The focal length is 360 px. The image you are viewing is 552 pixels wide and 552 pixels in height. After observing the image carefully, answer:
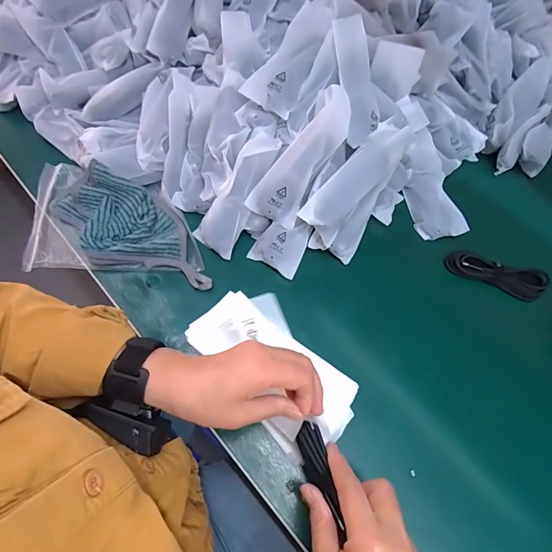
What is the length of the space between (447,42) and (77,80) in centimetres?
50.3

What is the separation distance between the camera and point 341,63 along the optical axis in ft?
1.403

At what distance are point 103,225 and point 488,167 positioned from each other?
52.6cm

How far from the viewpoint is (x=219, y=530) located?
1.280 feet

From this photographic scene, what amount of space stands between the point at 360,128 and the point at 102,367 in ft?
1.180

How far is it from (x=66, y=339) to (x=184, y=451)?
0.495 feet

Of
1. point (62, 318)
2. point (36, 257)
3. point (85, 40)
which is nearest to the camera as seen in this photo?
point (62, 318)

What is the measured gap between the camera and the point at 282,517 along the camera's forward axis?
321mm

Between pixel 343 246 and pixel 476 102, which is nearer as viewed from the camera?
pixel 343 246

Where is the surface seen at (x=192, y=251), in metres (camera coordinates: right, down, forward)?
(-0.099, -0.030, 0.433)

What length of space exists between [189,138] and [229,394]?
0.315 m

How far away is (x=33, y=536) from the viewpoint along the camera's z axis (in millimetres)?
159

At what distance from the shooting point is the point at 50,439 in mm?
201

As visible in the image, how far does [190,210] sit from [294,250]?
0.142 metres

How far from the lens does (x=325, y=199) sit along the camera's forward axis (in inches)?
15.90

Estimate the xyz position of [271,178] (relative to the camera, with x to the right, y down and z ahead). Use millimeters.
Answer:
(-5, -111, 414)

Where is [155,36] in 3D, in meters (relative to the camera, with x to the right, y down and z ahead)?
(-0.145, -0.290, 0.441)

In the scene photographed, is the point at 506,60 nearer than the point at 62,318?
No

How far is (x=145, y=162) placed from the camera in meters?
0.454

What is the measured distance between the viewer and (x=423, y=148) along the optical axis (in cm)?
48.0

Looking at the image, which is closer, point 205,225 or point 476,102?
point 205,225

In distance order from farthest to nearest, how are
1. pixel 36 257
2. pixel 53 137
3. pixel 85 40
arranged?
1. pixel 85 40
2. pixel 53 137
3. pixel 36 257

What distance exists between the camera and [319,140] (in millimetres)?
392
